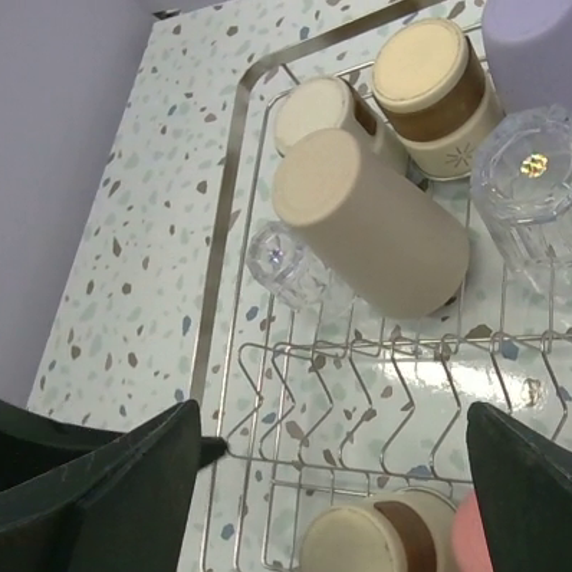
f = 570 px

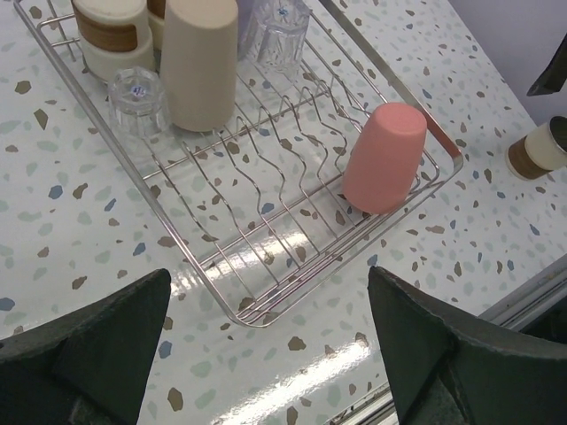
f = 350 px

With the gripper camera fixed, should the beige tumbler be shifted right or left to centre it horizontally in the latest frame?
right

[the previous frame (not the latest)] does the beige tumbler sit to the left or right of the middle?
right

